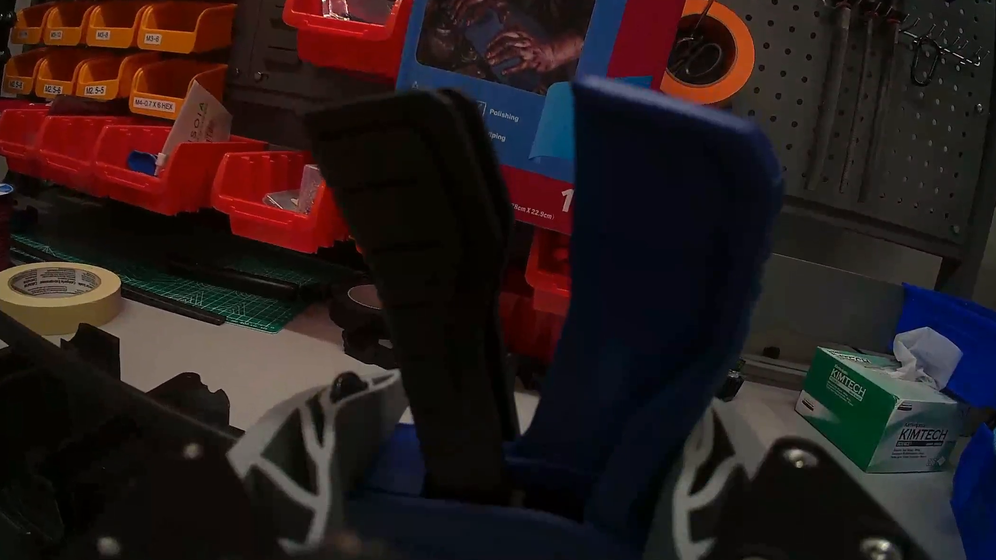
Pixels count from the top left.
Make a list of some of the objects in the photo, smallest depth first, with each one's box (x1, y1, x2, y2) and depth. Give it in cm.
1. red plastic bin: [525, 229, 571, 316], 35.4 cm
2. red plastic bin: [211, 151, 349, 254], 40.6 cm
3. red plastic bin: [94, 125, 266, 215], 41.5 cm
4. red plastic bin: [37, 115, 145, 196], 43.7 cm
5. green cutting mat: [13, 235, 346, 332], 44.5 cm
6. orange plastic bin: [83, 0, 148, 48], 51.7 cm
7. orange plastic bin: [136, 1, 237, 55], 51.8 cm

